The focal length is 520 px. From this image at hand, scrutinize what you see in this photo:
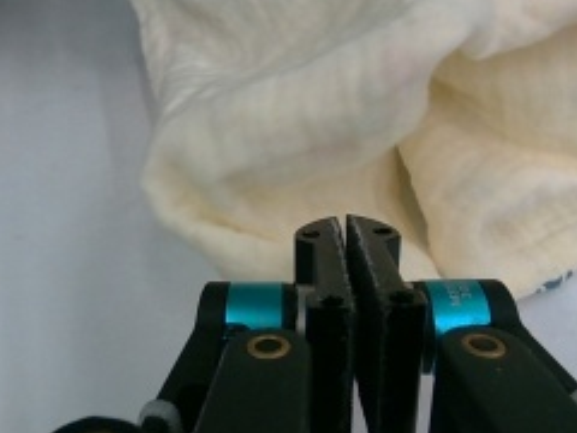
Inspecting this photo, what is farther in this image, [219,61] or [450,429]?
[219,61]

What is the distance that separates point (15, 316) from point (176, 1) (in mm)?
131

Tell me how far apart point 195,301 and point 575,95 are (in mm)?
134

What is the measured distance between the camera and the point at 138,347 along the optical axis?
0.164m

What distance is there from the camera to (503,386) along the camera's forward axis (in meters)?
0.062

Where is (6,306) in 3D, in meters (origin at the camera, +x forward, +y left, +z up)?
(0.178, 0.098, -0.031)

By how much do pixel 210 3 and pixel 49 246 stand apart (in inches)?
4.25

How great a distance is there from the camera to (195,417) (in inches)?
2.87

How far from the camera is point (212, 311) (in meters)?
0.085

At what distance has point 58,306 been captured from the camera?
17.6 cm

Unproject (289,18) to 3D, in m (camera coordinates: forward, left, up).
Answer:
(0.184, 0.000, 0.069)

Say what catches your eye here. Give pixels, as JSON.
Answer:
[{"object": "cloth", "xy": [450, 109]}]

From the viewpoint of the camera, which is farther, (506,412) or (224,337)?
(224,337)

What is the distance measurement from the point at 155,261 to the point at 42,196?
0.061 meters

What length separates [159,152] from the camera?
16.3cm

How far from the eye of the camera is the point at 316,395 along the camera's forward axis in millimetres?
80

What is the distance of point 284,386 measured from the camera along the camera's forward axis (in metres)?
0.062

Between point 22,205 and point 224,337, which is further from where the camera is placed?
point 22,205
